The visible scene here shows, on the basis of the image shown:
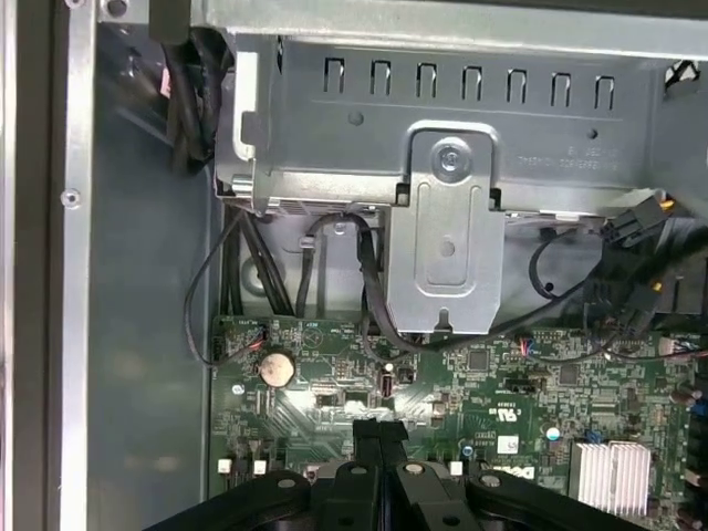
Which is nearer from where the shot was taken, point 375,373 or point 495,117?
point 495,117

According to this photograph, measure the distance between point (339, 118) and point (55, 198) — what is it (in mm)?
107

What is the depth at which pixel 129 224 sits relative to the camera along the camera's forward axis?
0.156m

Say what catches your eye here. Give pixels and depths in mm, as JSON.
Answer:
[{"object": "metal bracket", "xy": [451, 243], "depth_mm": 184}, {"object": "coin battery", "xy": [277, 366], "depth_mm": 261}]

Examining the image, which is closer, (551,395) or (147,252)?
(147,252)

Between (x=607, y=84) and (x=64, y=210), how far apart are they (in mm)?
206

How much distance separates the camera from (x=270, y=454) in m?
0.269

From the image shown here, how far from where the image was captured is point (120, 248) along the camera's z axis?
14.9cm

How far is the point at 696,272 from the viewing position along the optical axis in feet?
0.642

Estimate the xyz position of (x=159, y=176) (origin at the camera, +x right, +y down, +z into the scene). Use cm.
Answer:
(-8.1, -4.0, 18.2)

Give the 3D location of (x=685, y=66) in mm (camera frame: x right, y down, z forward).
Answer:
(131, -80, 171)

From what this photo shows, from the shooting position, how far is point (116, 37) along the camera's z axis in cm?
13.3

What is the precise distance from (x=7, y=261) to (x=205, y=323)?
148 millimetres

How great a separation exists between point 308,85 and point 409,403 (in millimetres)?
191

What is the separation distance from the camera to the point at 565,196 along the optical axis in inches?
7.37

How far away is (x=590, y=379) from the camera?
0.275 metres

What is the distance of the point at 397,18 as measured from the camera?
102mm

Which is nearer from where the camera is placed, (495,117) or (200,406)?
(495,117)
